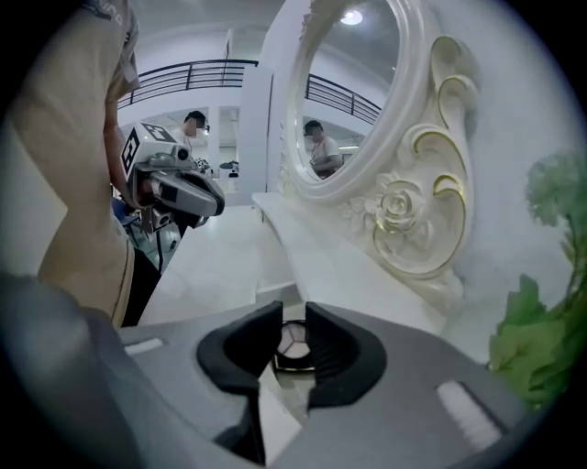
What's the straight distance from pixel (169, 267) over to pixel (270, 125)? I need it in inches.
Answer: It's about 49 inches.
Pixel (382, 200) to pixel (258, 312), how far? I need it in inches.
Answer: Around 8 inches.
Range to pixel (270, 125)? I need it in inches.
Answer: About 39 inches from the camera.
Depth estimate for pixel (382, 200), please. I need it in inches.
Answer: Its depth is about 7 inches.
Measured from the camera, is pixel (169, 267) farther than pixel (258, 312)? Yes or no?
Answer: Yes.
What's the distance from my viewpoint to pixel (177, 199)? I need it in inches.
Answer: Somewhere near 5 inches.
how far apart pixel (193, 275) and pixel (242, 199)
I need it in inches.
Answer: 43 inches
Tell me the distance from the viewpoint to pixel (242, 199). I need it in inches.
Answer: The depth is 49 inches.
